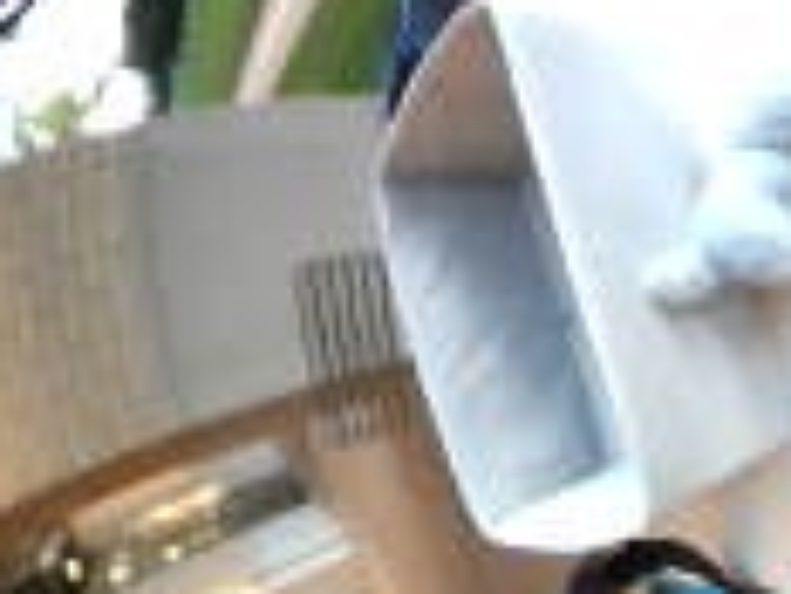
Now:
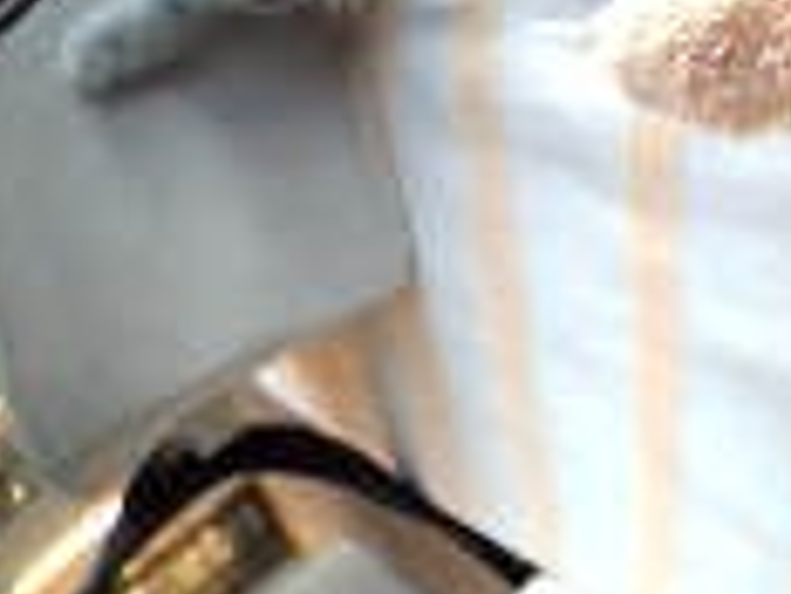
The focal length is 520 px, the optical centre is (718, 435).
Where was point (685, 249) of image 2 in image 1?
out of view
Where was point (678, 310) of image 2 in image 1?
out of view
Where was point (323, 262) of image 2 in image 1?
[770, 422]
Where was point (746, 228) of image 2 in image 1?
out of view
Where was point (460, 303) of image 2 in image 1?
out of view
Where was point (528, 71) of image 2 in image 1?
out of view
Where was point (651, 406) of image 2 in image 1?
out of view
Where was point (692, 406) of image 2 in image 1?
out of view
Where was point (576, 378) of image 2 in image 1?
out of view
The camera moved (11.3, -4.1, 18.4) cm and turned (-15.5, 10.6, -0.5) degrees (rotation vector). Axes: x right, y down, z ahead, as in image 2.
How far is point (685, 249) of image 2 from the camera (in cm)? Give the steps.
Same point in image 1: out of view, so can't triangulate
Depth ~ 13.0 cm
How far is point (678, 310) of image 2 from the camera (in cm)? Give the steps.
Same point in image 1: out of view, so can't triangulate
Depth ~ 14.1 cm
